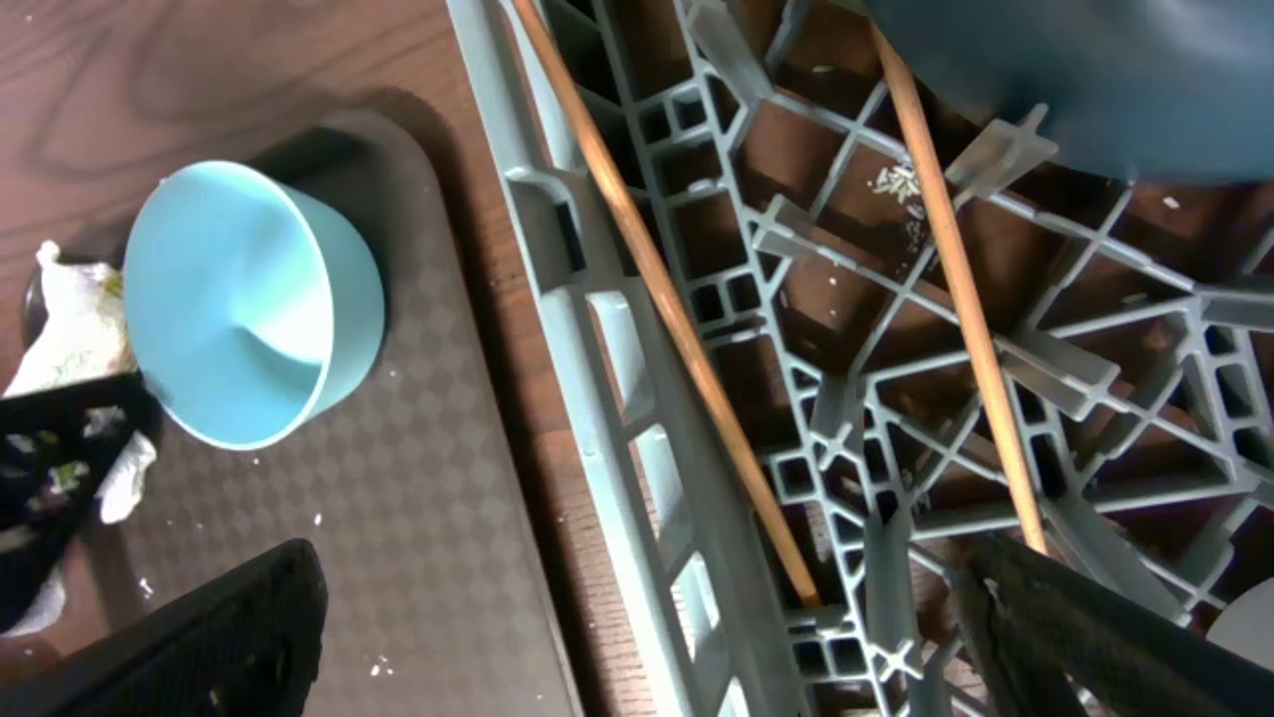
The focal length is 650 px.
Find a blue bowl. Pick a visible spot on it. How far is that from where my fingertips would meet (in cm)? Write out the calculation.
Where the fingertips would meet: pixel (629, 593), depth ≈ 9.5 cm
Blue bowl: pixel (253, 295), depth ≈ 31.8 cm
Forward = object depth - fingertip depth = 31.8 - 9.5 = 22.3 cm
Right of the fingertips ≈ -18.7 cm
Down from the fingertips ≈ -6.4 cm
Distance = sqrt(forward^2 + right^2 + down^2) = sqrt(22.3^2 + (-18.7)^2 + (-6.4)^2) = 29.8 cm
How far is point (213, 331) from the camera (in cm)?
31.2
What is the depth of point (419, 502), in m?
0.303
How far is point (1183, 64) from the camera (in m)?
0.118
